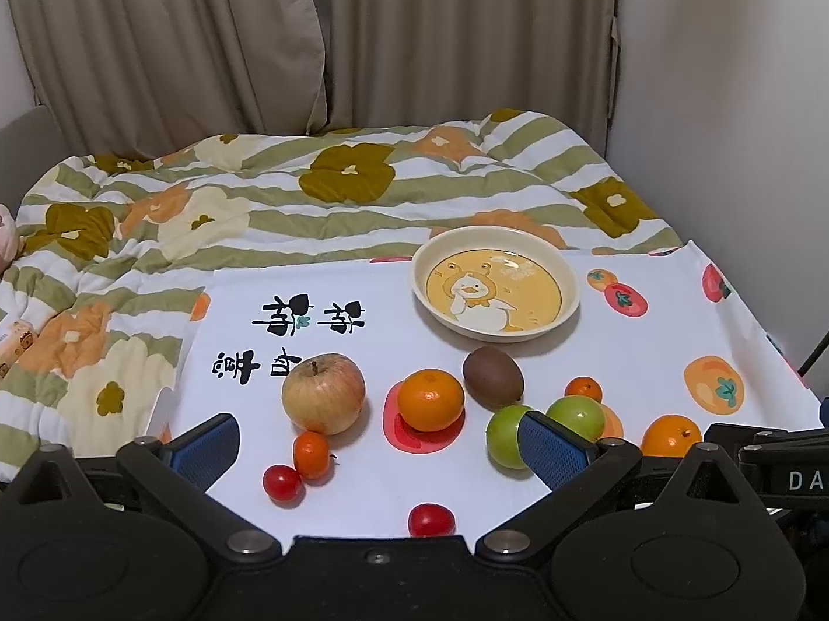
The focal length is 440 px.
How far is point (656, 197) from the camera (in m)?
1.16
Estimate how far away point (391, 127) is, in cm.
139.9
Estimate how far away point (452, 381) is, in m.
0.37
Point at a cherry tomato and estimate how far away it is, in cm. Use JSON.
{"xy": [282, 483], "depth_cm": 32.6}
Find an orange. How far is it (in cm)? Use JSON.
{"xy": [431, 396], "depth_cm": 36.1}
